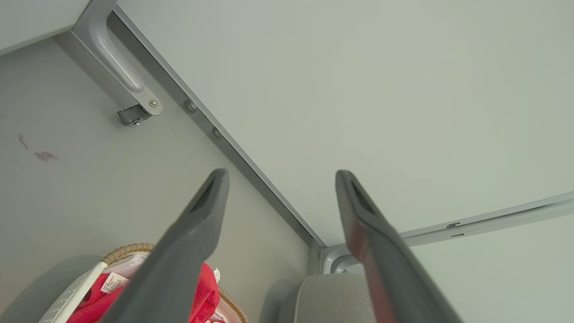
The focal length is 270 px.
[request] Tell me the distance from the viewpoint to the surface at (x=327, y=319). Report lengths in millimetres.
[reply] 573
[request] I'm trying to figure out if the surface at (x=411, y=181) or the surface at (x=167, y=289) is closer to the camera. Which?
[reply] surface at (x=167, y=289)
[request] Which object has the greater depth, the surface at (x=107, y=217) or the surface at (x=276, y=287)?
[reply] surface at (x=276, y=287)
